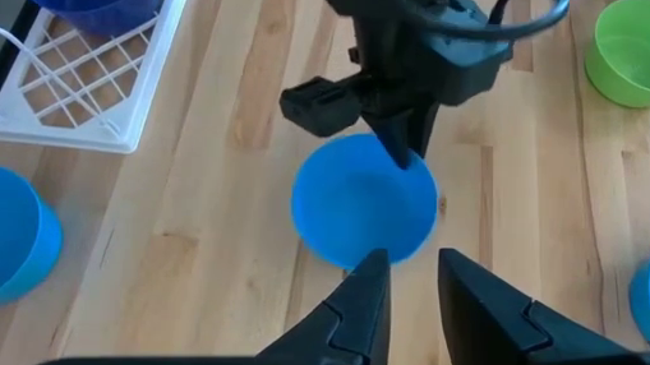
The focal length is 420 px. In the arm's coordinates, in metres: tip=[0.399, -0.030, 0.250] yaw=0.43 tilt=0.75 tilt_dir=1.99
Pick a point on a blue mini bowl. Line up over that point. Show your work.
Blue mini bowl: at (18, 223)
Spot straight below the gripper: (394, 341)
Gap right in the picture ≈ -0.324 m
Gap up in the picture ≈ 0.092 m
Picture right, in the arm's axes = (cos(yaw), sin(yaw)) = (cos(0.43), sin(0.43)) = (0.909, 0.417)
Picture up, in the arm's axes = (-sin(yaw), cos(yaw)) = (-0.417, 0.909)
Move = gap right · picture right + gap up · picture up = -0.324 · (0.909, 0.417) + 0.092 · (-0.417, 0.909) = (-0.333, -0.051) m
Goal = tip + move = (0.399, -0.030) + (-0.333, -0.051) = (0.066, -0.081) m
Distance to move = √((-0.333)² + (-0.051)²) = 0.337 m
Lined up before moving (within 0.02 m)? 0.337 ≥ 0.02, so no
